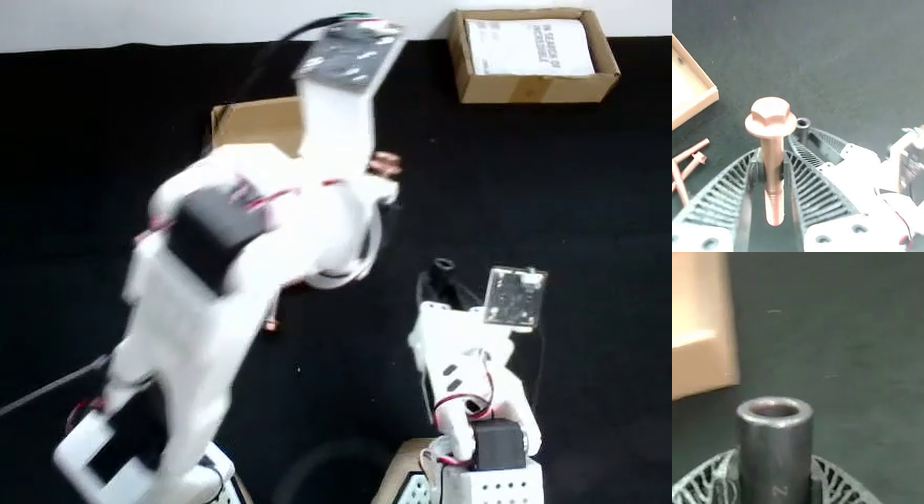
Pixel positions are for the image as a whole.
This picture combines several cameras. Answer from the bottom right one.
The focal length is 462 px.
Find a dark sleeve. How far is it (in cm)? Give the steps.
Pixel: (776, 451)
Opposite edges: (739, 473), (810, 473)
Apparent span = 810 - 739 = 71 px
Real span ~ 1.8 cm
Distance from the camera = focal length * real span / apparent span = 462 * 1.8 / 71 = 11.7 cm
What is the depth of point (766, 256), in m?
0.342
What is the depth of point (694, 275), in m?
0.344
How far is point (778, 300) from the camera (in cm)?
30.9
